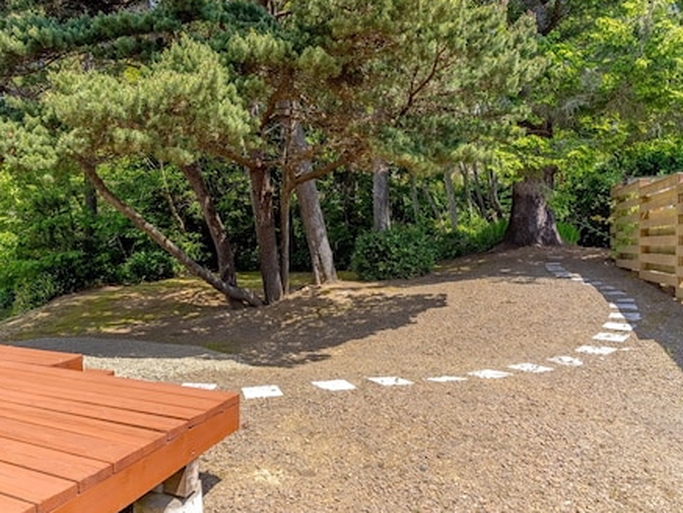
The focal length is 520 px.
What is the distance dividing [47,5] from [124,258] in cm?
693

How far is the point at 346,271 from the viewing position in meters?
12.4

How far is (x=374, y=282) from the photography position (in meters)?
9.55

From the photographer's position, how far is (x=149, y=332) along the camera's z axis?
718 centimetres

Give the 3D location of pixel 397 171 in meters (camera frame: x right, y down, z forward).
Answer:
(1.36, -2.13, 13.21)

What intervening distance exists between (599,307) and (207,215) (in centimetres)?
548

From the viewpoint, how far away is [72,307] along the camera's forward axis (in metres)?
9.57

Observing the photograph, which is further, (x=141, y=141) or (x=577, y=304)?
(x=577, y=304)

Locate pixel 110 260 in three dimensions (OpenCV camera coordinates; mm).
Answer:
(-5418, 95, 11699)

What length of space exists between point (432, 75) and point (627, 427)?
3.93 meters

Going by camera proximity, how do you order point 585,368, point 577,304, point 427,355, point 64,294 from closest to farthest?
point 585,368, point 427,355, point 577,304, point 64,294

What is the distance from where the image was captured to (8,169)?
4870mm

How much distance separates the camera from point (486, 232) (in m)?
12.1

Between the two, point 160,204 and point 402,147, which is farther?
point 160,204

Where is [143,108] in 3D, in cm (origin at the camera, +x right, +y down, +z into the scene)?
(-183, -136, 458)

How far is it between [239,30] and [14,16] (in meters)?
2.63

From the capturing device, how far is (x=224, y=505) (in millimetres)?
2195

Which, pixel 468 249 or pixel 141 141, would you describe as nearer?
pixel 141 141

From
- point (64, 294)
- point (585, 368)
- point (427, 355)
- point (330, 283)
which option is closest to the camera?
point (585, 368)

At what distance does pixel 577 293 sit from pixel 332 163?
3.41 meters

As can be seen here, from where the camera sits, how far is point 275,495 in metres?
2.29

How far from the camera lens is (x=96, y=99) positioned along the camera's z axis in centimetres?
447

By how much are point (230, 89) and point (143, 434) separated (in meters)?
3.83
